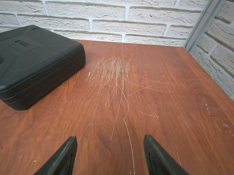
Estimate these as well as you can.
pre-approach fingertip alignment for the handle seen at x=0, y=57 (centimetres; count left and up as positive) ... 22.8, 4.7
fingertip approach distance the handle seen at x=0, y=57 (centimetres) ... 14.0
